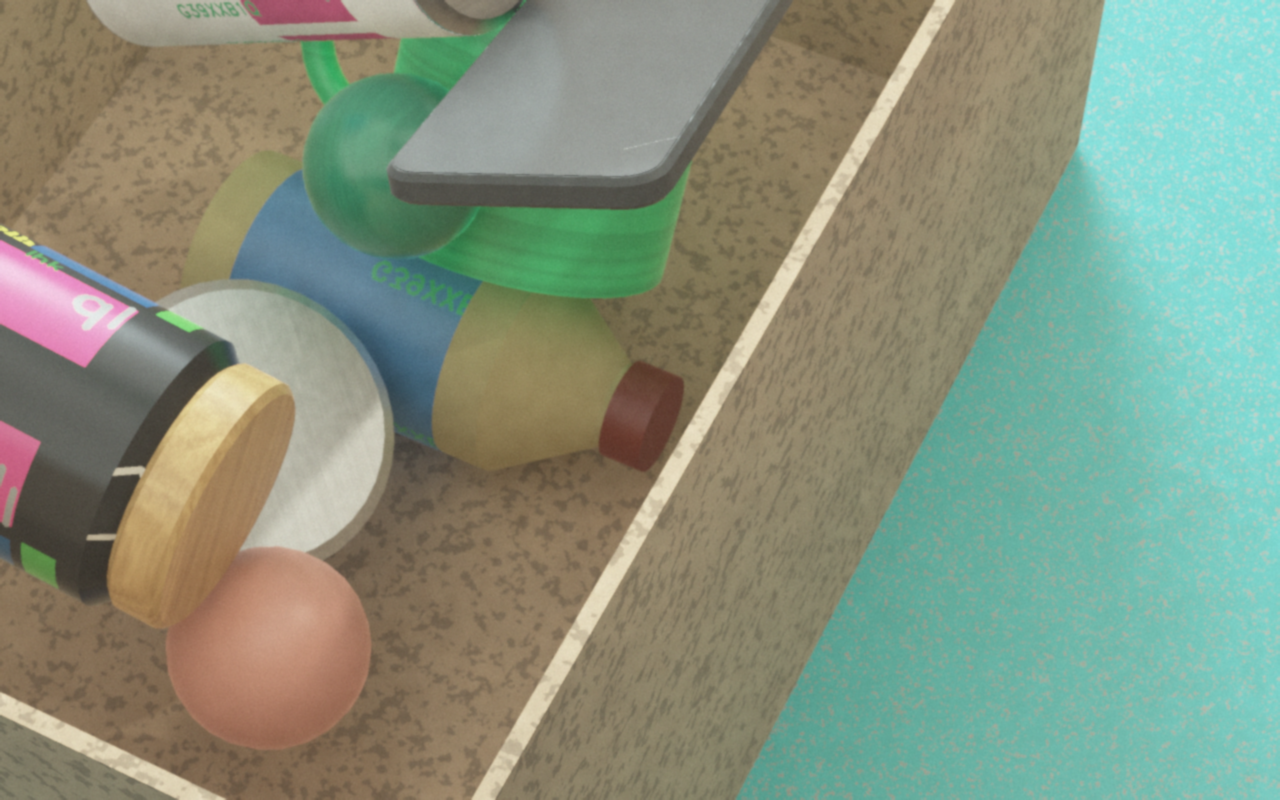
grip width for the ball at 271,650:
52 mm.
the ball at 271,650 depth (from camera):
686 mm.
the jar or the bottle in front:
The jar.
